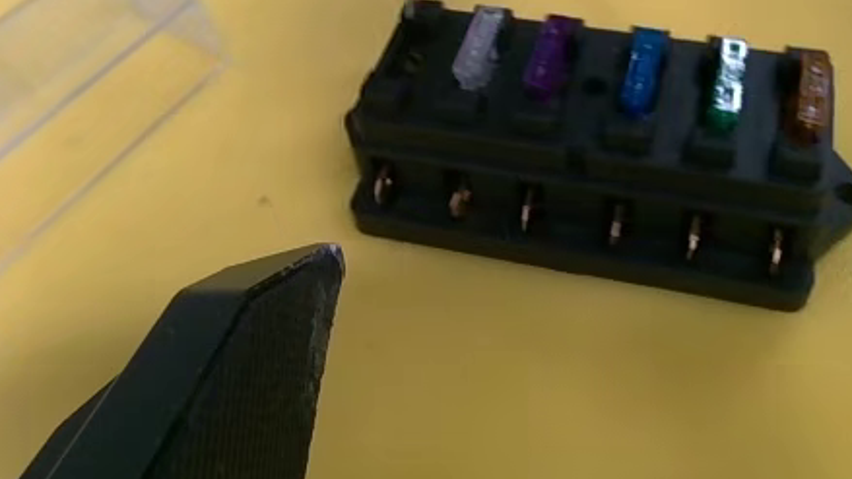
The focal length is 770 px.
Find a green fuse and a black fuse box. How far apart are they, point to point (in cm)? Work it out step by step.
Green fuse: at (724, 107), depth ~ 14.4 cm
Black fuse box: at (573, 185), depth ~ 15.2 cm
Gap across the image ~ 3.1 cm
Depth gap = 15.2 - 14.4 = 0.8 cm
Straight-line distance = sqrt(gap across the image**2 + depth gap**2) = sqrt(3.1**2 + 0.8**2) = 3.2 cm
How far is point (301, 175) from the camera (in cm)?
18.4
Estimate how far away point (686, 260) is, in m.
0.157
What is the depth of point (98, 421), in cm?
6.1
